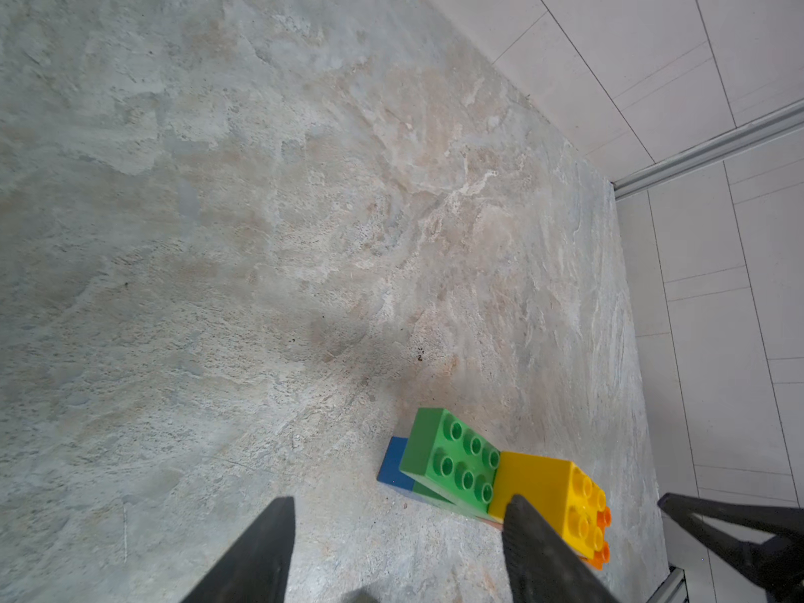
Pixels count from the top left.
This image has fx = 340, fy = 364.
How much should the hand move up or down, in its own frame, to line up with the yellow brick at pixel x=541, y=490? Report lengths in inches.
down by 2 in
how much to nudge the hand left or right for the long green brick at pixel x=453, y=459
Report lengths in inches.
right by 1 in
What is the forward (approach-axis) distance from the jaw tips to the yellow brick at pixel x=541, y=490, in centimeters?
around 5 cm
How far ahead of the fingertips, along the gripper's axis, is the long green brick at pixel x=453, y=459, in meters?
around 0.05 m
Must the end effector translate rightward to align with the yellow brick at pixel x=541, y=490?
yes
